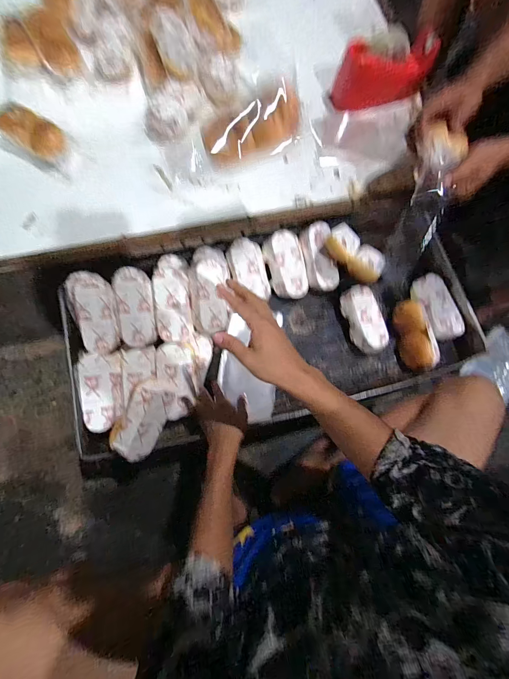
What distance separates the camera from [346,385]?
0.649 meters

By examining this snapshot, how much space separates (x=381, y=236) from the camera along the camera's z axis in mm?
712

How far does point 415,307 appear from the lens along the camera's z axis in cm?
63.6

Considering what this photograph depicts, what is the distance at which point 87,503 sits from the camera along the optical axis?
74.2 cm

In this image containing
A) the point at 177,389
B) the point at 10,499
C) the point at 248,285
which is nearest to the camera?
the point at 177,389

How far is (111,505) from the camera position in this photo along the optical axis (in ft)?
2.422

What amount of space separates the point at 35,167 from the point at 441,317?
89.6 cm

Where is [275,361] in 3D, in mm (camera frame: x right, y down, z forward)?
(25, 26, 351)

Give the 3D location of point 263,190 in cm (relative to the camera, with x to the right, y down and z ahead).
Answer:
(1.8, -30.6, 62.9)

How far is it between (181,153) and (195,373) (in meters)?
0.451

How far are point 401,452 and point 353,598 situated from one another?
0.148 m

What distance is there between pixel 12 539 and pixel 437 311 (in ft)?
3.622

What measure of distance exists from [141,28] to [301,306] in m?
0.764

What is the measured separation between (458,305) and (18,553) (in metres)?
1.146

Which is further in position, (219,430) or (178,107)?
(178,107)

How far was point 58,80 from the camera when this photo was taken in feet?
2.202

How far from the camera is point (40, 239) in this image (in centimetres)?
58.5

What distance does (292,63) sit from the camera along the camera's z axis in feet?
2.443

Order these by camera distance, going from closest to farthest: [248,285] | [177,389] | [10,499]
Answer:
[177,389] < [248,285] < [10,499]

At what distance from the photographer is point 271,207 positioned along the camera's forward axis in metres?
0.613

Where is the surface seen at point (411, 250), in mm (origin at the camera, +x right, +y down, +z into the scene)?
(350, -199, 682)

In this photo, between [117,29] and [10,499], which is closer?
[117,29]

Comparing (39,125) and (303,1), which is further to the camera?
(303,1)
